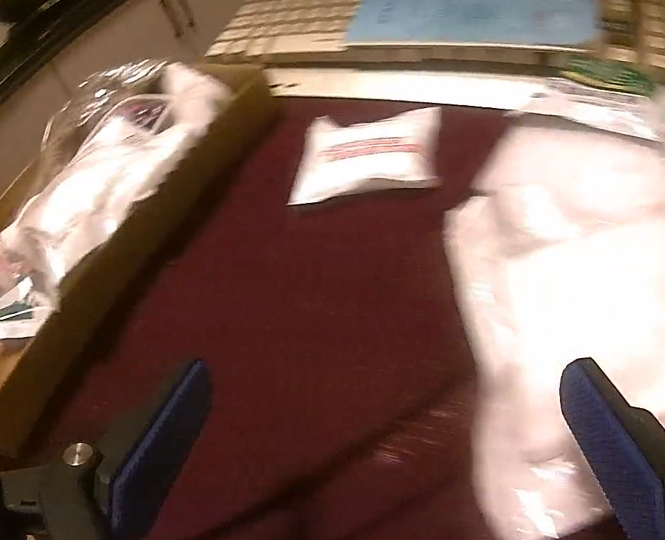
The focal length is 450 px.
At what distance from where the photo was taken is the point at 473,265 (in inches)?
6.85

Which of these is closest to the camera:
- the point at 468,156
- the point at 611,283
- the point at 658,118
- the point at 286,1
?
the point at 611,283

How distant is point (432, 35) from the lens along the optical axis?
0.260 metres

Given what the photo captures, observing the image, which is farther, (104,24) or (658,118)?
(104,24)

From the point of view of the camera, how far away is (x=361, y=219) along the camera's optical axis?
0.225 meters

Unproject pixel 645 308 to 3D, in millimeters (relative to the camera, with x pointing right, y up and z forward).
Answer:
(107, -16, 127)

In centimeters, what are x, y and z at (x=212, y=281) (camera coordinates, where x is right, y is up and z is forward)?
(-6.5, -0.7, 23.3)

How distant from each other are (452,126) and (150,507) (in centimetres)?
24.1

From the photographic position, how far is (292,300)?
0.209m

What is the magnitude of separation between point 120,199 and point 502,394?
212mm

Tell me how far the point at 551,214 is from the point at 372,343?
9.0 cm

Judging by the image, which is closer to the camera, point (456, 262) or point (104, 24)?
point (456, 262)

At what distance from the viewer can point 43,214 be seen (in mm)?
221

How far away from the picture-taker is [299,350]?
19.3 cm

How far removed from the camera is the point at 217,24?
1.178 metres

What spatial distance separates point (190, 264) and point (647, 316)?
0.739 feet

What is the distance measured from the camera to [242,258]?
0.775 feet
